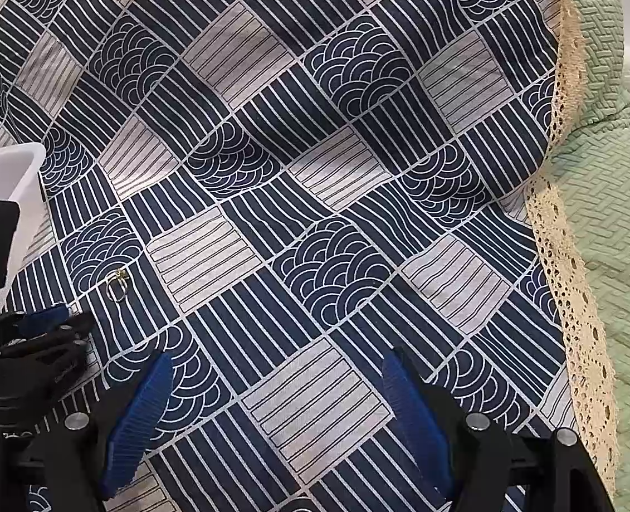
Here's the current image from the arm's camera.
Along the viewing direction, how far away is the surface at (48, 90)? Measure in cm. 25.0 centimeters
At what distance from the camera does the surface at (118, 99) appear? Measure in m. 0.271 meters
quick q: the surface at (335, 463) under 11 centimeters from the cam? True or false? false
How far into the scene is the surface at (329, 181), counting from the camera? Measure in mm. 313 millimeters
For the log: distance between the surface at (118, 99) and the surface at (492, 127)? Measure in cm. 35.6 centimeters
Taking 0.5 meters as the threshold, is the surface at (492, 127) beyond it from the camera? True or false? false
